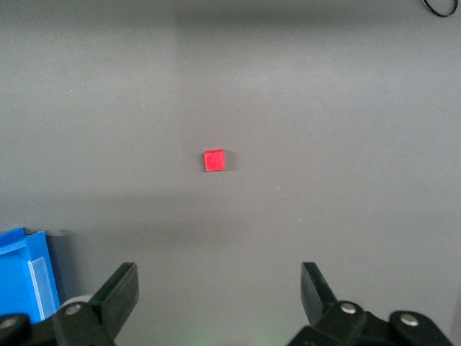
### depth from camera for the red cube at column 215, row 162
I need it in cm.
Around 54 cm.

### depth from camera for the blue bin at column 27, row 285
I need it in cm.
Around 55 cm.

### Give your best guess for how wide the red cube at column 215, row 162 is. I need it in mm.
Roughly 38 mm.

